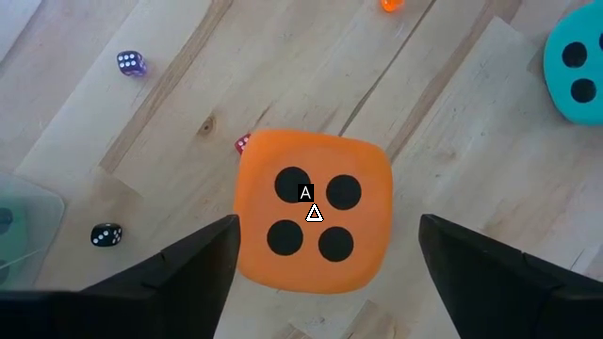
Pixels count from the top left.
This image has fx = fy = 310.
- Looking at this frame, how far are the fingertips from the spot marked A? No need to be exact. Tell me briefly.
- About 4 centimeters.
